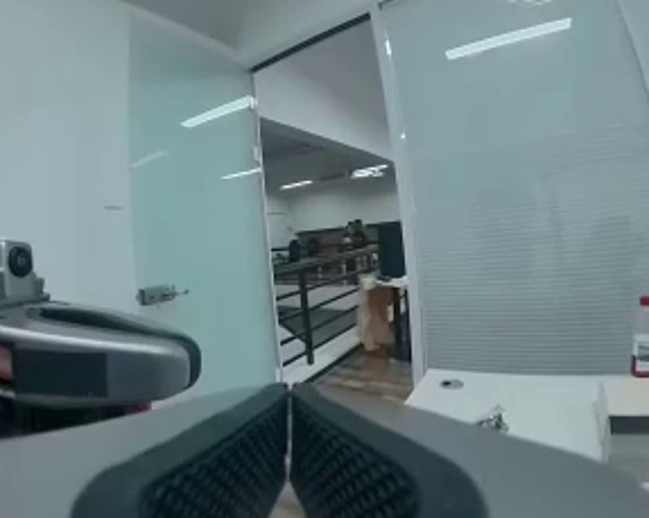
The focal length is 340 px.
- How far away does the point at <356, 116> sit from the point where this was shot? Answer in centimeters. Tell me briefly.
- That's 366 centimetres.
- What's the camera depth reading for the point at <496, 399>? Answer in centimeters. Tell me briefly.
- It's 82 centimetres away.
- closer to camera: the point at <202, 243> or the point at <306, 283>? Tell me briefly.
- The point at <202, 243> sits closer.
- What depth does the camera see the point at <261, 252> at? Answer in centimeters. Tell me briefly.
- I'd estimate 206 centimetres.
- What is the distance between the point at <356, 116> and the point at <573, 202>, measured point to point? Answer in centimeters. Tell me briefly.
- Just about 288 centimetres.
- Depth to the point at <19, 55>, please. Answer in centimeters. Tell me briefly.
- Somewhere near 91 centimetres.
